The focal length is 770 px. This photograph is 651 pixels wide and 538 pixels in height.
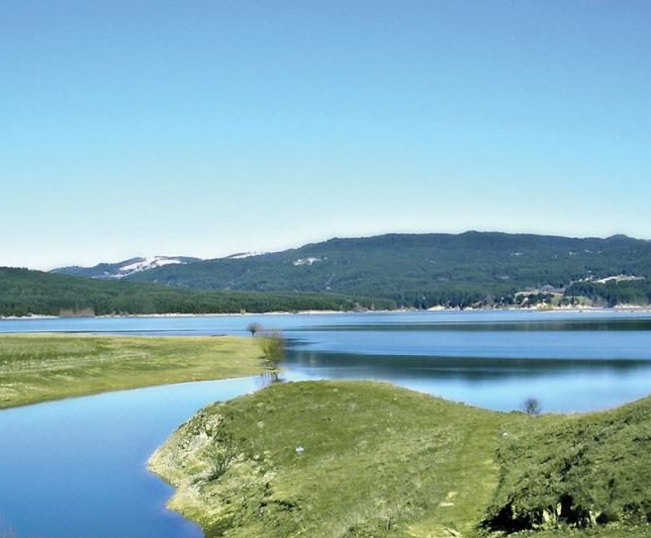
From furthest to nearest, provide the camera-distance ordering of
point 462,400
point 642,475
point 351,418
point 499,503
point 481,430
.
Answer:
point 462,400 > point 351,418 > point 481,430 > point 499,503 > point 642,475

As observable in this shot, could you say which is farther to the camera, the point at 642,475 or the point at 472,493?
the point at 472,493

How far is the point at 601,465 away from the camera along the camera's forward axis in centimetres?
2635

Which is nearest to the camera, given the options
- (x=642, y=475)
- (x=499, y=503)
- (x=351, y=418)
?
(x=642, y=475)

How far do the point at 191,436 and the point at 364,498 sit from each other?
25.4 meters

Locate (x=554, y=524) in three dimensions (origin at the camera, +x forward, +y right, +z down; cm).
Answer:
(2450, 751, 841)

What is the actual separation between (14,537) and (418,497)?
62.2ft

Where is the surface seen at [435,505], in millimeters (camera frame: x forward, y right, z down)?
(30059, 4395, 9469)

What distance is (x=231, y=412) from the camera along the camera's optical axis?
5680 centimetres

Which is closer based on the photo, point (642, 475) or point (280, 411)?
point (642, 475)

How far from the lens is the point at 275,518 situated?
3601 centimetres

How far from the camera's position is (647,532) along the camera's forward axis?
21439 millimetres

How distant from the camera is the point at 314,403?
54733 mm

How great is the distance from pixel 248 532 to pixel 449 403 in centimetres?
2458

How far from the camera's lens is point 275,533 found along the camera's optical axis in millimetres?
33995

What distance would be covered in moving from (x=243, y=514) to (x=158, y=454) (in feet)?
63.5

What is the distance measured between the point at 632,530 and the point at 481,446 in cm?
1736

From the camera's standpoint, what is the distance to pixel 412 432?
153 ft

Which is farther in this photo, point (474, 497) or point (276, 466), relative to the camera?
point (276, 466)

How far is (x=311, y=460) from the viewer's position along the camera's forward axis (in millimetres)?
44728

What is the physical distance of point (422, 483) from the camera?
108ft

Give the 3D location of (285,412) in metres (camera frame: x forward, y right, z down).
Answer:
(54.10, -2.79, 10.22)

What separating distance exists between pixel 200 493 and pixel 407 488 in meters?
17.6
